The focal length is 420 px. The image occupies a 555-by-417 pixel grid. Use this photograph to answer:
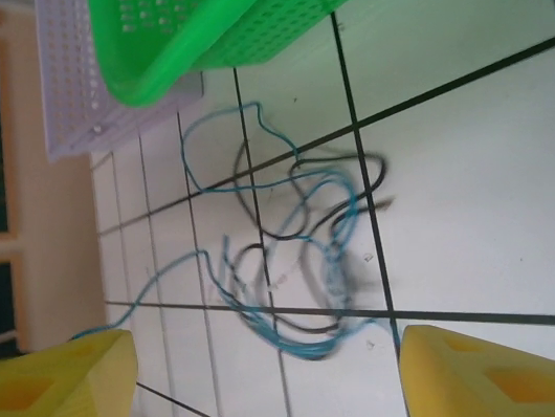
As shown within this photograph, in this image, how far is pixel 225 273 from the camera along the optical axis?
33.8 centimetres

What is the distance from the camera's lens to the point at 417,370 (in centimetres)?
8.6

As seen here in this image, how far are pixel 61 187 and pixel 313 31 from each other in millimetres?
568

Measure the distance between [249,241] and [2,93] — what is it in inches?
22.46

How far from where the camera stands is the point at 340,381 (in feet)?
0.809

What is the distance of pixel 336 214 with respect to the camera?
240mm

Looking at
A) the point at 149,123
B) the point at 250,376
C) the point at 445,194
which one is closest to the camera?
the point at 445,194

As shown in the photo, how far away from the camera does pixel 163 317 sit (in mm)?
442

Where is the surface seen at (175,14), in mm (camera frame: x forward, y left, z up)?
(271, 69, 131)

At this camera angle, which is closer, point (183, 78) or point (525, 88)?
point (525, 88)

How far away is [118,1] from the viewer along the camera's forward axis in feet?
0.836

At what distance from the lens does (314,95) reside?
24.6 centimetres

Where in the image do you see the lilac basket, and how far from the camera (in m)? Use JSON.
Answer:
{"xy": [65, 88], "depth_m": 0.492}

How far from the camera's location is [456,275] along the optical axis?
187 mm

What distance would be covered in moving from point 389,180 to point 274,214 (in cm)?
9.5

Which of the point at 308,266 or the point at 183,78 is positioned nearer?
the point at 308,266

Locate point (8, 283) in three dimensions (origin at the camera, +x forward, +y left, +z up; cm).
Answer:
(60.1, 40.3, -11.2)

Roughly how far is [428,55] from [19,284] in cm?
65.0
